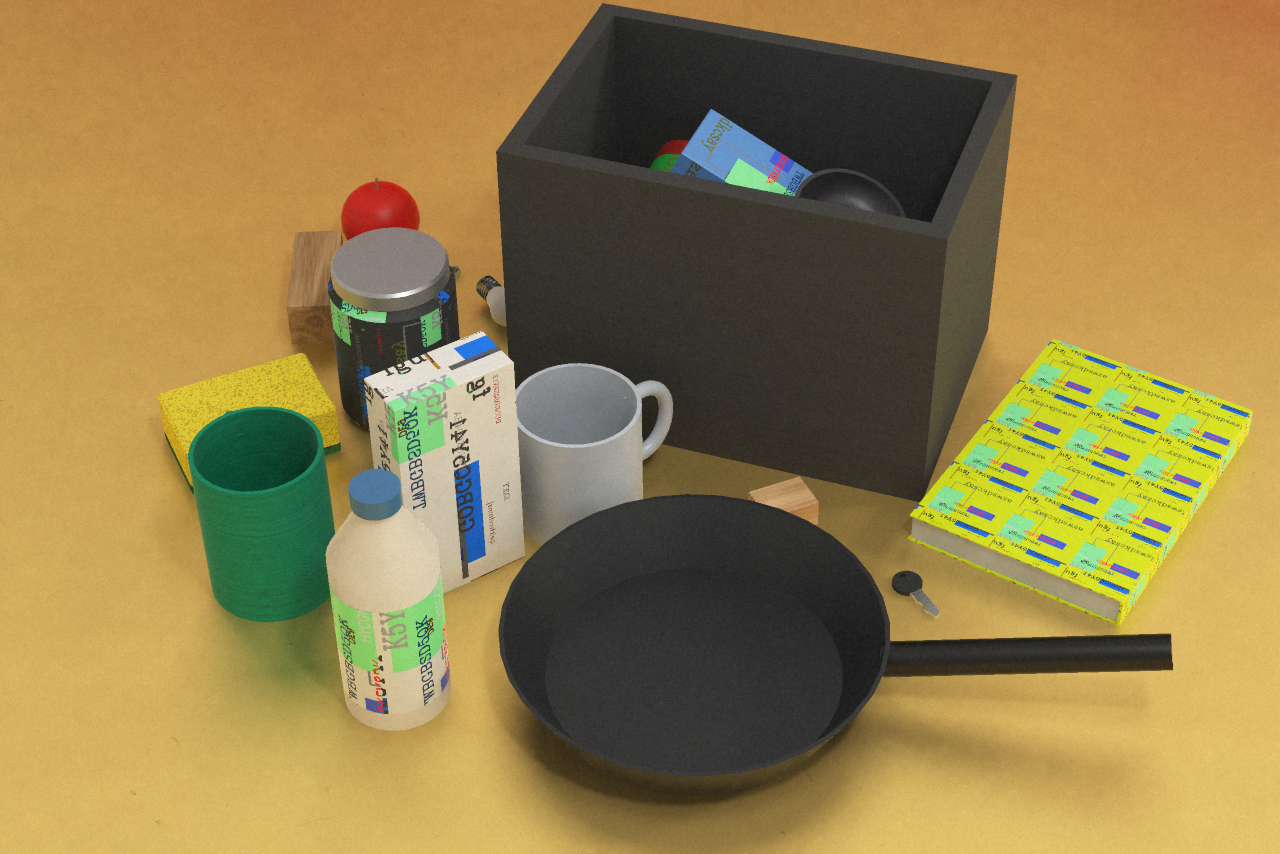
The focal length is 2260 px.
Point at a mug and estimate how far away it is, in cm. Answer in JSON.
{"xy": [267, 526], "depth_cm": 140.2}
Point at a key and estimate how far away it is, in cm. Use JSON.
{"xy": [914, 590], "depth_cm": 146.7}
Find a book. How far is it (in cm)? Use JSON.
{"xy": [1082, 480], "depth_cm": 151.9}
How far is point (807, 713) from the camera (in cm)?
138.6
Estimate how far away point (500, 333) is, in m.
1.68
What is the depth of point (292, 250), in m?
1.76
